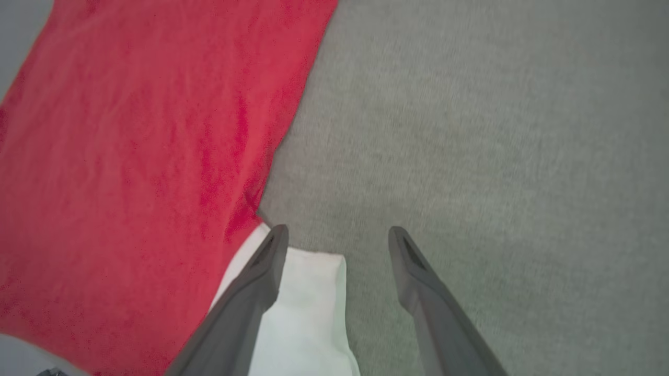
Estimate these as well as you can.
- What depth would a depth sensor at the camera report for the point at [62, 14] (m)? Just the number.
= 0.268
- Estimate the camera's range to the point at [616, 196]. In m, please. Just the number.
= 0.149
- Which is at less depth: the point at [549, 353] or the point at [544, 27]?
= point at [549, 353]
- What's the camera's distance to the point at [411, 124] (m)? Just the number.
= 0.173
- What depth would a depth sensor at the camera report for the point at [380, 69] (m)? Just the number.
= 0.186
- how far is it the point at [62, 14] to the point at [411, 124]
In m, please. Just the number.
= 0.393
